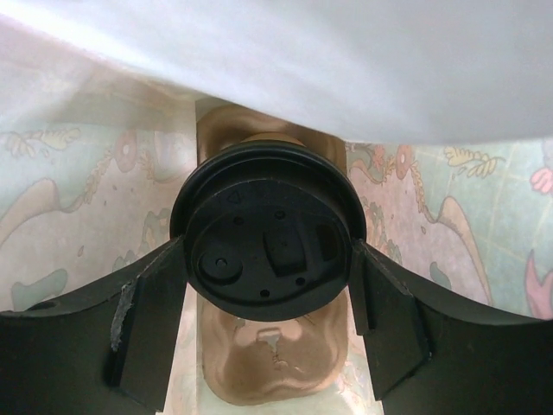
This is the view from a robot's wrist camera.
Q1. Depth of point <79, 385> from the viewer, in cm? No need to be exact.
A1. Estimated at 7 centimetres.

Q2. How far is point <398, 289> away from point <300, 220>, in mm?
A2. approx 51 millimetres

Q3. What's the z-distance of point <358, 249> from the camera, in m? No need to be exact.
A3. The depth is 0.14 metres.

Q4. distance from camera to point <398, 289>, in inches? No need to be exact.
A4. 4 inches, roughly.

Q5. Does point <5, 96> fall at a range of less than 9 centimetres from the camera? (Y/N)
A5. N

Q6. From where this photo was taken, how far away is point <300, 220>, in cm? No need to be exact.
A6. Point <300, 220> sits about 13 centimetres away.

